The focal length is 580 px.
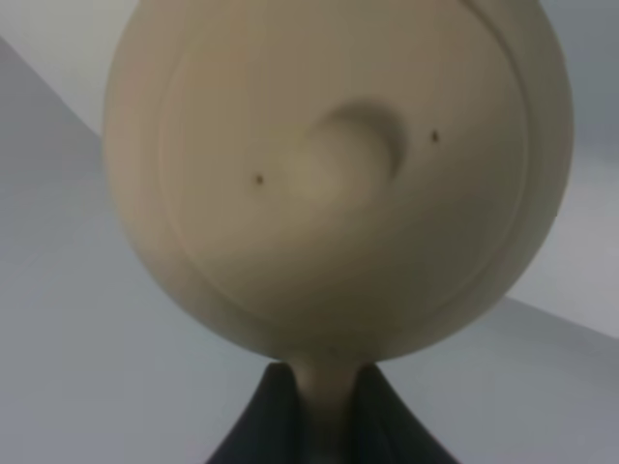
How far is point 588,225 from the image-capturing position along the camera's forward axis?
29.2 cm

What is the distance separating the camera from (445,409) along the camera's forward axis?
1.226ft

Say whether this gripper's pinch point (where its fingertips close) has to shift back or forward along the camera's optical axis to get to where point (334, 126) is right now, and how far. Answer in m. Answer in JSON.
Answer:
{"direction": "back", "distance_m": 0.024}

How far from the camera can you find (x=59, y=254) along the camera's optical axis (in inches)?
17.43

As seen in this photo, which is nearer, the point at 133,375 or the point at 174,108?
the point at 174,108

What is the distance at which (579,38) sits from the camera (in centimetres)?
20.4

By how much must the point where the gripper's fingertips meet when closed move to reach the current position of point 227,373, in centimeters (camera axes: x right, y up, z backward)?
(-6.6, -6.9, -29.8)

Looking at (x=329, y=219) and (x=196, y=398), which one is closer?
(x=329, y=219)

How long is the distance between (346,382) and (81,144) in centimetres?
41.2

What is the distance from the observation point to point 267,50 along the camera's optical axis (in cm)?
9.8

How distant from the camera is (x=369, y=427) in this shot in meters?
0.09

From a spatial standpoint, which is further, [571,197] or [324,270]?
[571,197]

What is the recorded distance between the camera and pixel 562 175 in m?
0.11

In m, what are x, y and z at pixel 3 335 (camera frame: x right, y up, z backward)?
(-0.228, -0.073, -0.433)

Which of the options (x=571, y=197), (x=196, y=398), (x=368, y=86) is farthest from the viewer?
(x=196, y=398)

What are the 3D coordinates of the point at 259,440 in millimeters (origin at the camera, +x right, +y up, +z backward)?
(-8, -31, -89)

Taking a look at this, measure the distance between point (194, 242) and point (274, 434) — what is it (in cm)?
3.8

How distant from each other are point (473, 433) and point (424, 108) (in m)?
0.31

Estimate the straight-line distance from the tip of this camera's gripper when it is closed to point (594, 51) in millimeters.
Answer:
156

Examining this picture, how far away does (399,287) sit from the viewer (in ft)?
0.37

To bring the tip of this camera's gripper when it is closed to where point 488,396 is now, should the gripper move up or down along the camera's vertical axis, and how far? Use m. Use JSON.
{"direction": "down", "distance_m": 0.070}

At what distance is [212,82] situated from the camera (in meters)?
0.10

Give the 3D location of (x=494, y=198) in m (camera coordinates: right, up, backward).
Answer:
(0.033, 0.007, -0.108)

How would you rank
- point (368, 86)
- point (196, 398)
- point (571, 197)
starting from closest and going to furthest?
1. point (368, 86)
2. point (571, 197)
3. point (196, 398)

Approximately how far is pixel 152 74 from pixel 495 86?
0.195 ft

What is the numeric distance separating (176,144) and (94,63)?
0.34 meters

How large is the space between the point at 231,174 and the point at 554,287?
0.30 m
